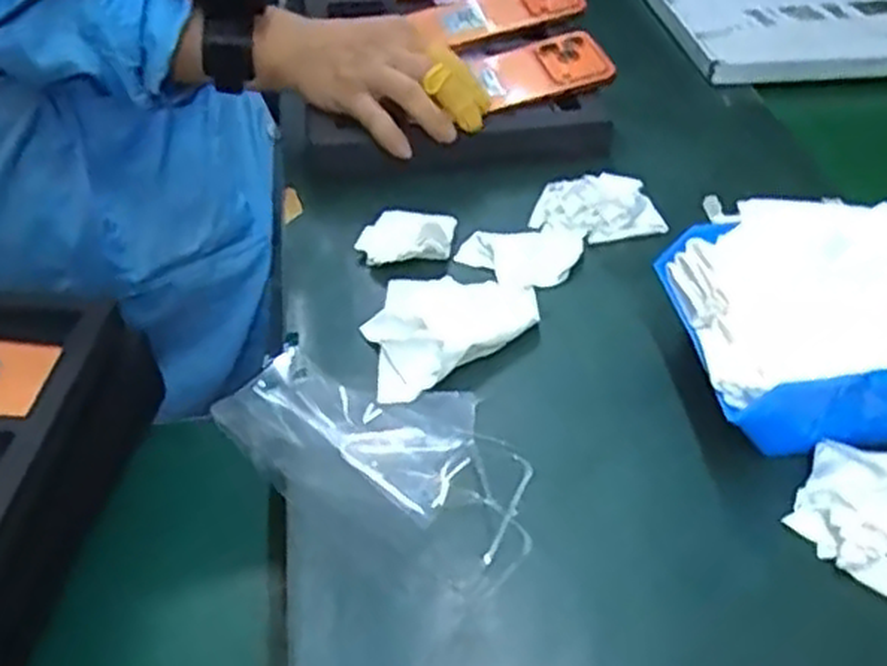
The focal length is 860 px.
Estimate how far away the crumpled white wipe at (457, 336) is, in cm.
51.7
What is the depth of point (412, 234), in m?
0.56
